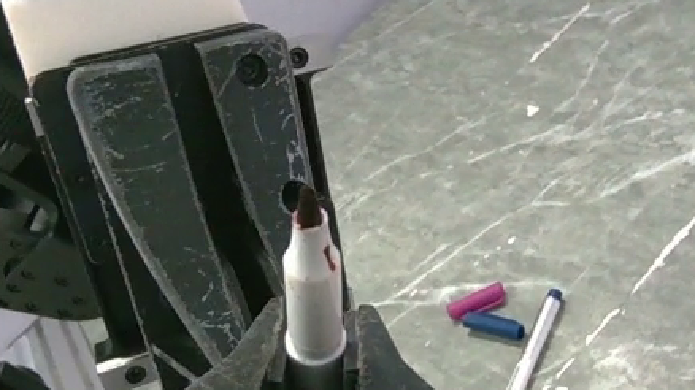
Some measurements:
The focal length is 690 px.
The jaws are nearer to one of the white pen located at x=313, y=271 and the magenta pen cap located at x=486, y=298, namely the white pen.
